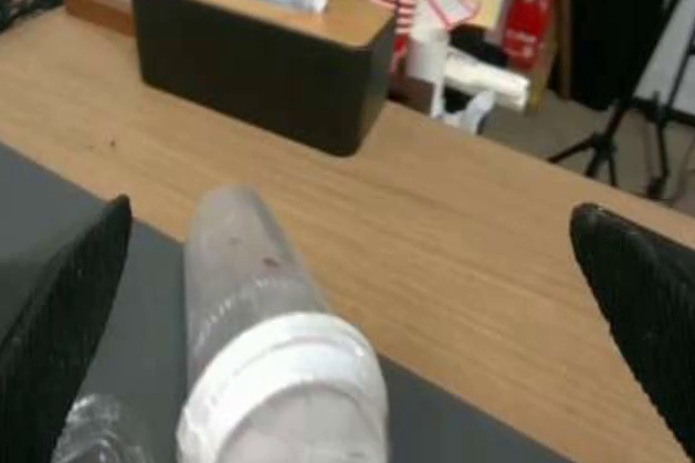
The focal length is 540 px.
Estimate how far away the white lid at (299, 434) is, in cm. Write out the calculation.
Actual span ≈ 8.4 cm
Edge pixels: (177, 439), (385, 431)
Apparent span = √((385 − 177)² + (439 − 431)²) = 208 px
Depth = focal length × actual span ÷ apparent span = 540 × 8.4 ÷ 208 = 21.8 cm
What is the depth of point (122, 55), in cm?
55.2
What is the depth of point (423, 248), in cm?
39.4
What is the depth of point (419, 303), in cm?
35.5
